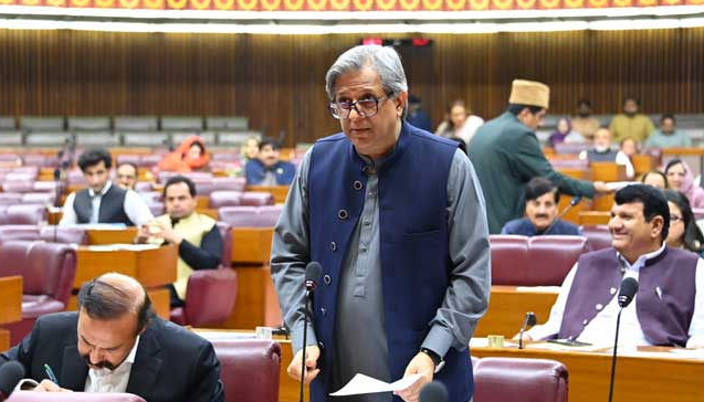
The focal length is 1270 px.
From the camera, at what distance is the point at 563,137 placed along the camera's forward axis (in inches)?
702

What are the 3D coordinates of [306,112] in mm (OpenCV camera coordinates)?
(-790, -1551, 22109)

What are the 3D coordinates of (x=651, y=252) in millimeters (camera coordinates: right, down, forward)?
(1142, 196, 4832)

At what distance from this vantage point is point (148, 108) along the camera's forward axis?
73.1 feet

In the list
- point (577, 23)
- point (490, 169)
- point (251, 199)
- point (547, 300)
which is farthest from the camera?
point (577, 23)

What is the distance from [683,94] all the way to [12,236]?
14887 mm

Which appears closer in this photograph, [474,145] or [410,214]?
[410,214]

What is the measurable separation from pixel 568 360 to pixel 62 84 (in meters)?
18.8

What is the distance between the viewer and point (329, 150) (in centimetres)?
298

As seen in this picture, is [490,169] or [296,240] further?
[490,169]

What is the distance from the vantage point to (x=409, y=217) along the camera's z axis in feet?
9.27

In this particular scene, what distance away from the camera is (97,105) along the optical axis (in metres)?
22.2

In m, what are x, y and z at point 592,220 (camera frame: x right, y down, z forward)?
(1.73, 0.14, 9.08)

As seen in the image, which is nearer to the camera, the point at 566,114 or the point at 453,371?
the point at 453,371

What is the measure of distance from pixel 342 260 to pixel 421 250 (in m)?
0.19

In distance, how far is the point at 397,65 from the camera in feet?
9.20

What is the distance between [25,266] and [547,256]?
9.18 ft

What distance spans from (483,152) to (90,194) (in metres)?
3.12

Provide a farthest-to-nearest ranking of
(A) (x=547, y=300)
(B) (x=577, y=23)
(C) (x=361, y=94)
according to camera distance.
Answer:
1. (B) (x=577, y=23)
2. (A) (x=547, y=300)
3. (C) (x=361, y=94)

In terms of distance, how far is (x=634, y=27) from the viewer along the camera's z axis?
19788 mm

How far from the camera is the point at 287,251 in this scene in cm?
300

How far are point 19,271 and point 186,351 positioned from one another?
384 cm

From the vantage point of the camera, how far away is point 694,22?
19426mm
